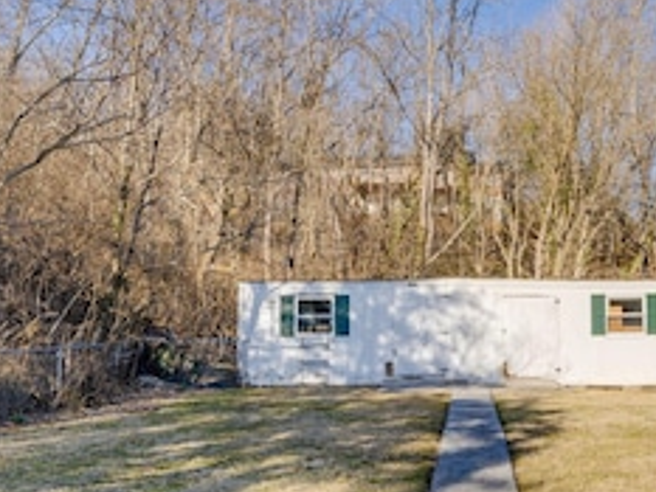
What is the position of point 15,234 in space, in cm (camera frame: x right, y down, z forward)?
(-600, -12, 1557)

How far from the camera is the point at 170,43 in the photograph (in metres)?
18.6

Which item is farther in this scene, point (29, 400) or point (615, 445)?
point (29, 400)

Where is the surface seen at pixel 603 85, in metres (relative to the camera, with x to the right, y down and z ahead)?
(8.06, -4.58, 20.22)

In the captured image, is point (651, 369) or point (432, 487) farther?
point (651, 369)

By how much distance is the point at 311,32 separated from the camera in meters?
23.6

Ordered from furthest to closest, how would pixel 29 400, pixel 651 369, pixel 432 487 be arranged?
1. pixel 651 369
2. pixel 29 400
3. pixel 432 487

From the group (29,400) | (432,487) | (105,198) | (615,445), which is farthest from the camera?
(105,198)

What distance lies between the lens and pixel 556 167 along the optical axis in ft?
67.5

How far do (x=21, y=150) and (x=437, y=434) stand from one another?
11763mm

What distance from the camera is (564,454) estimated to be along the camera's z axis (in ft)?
24.2

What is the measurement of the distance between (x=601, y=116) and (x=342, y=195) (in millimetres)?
8580

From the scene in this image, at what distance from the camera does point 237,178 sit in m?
22.1

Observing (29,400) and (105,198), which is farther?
(105,198)

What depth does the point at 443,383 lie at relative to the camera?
51.2ft

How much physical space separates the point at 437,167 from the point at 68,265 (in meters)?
11.3

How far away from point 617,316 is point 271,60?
44.4ft

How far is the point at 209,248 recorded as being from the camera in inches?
849

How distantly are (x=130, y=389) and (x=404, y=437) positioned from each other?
26.9 feet

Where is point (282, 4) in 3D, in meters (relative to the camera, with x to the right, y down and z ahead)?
(-1.10, -7.24, 23.20)

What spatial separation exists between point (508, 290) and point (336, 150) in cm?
1016

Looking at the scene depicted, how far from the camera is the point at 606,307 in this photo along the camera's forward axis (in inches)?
600

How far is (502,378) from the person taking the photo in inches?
607
